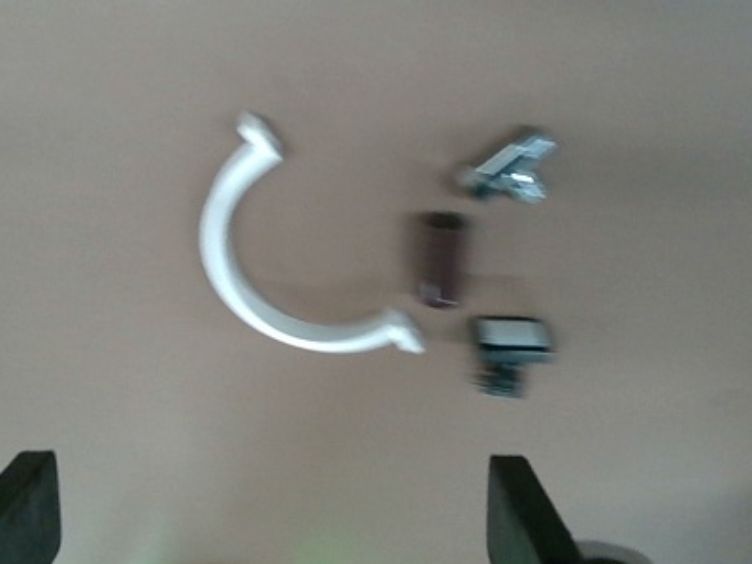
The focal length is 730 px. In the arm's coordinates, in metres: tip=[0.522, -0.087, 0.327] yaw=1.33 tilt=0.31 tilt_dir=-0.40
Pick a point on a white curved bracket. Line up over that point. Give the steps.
White curved bracket: pixel (261, 153)
Going straight down, the gripper lands at: (326, 116)
Offset right in the picture ~ -0.043 m
Offset up in the picture ~ -0.019 m
Picture right, in the arm's axes = (cos(yaw), sin(yaw)) = (cos(1.33), sin(1.33)) = (0.238, 0.971)
Picture up, in the arm's axes = (-sin(yaw), cos(yaw)) = (-0.971, 0.238)
Move = offset right * picture right + offset up * picture up = -0.043 * (0.238, 0.971) + (-0.019) * (-0.971, 0.238) = (0.008, -0.046) m
Target = tip + move = (0.522, -0.087) + (0.008, -0.046) = (0.530, -0.133) m
Distance to move = sqrt(0.008**2 + (-0.046)**2) = 0.047 m
Lined up before moving (within 0.02 m)? 0.047 >= 0.02, so no
